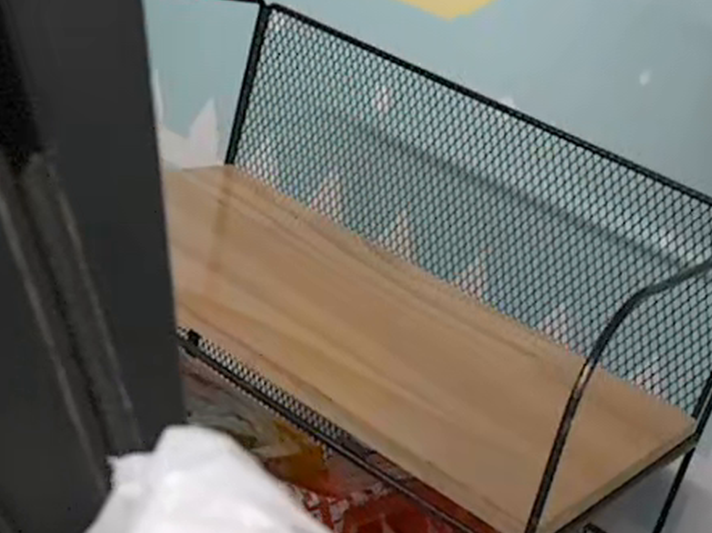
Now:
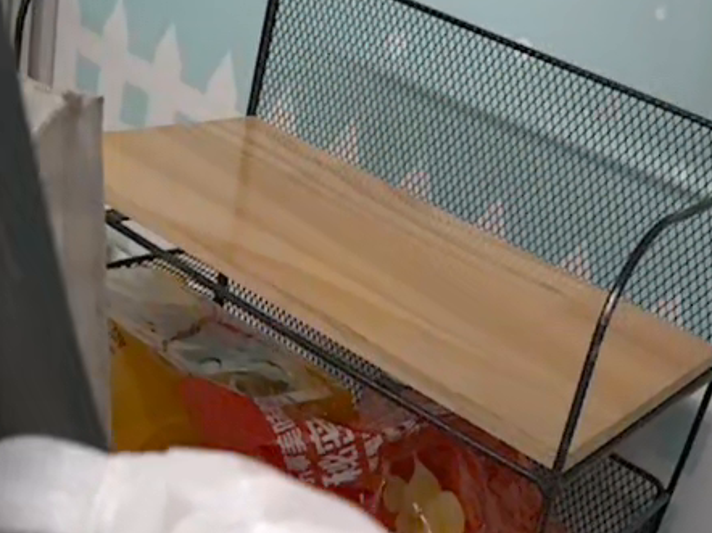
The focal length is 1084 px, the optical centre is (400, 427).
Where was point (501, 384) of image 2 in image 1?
[471, 450]
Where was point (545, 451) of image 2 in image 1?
[514, 524]
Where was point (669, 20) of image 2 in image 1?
[652, 85]
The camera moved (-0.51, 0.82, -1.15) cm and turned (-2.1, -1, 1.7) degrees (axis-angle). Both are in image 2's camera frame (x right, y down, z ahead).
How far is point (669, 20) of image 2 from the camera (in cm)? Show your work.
In image 1: (652, 85)
Lens distortion: small, but non-square pixels can throw off triangulation
Estimated depth ≈ 54.3 cm
